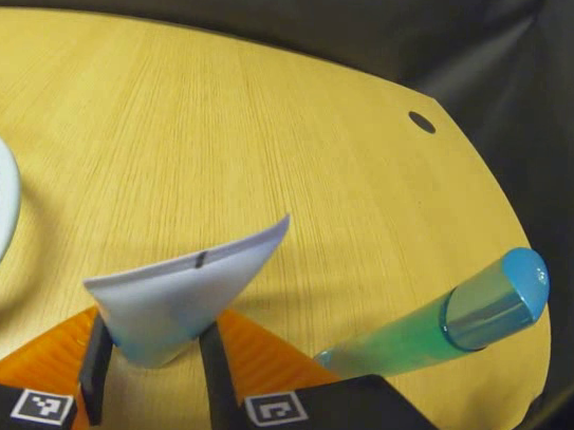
**Question:** camera to the surface at (189,45) longer than camera to the surface at (389,16)?
**Answer:** No

**Question:** I want to know how far the surface at (173,241) is from the surface at (389,16).
**Answer:** My estimate is 49.3 centimeters.

**Question:** Please tell me the depth of the surface at (173,241) as seen from the camera.
**Answer:** It's roughly 18.4 centimeters from the lens.

**Question:** Report the depth value at the surface at (444,205).
**Answer:** Estimated at 33.6 centimeters.

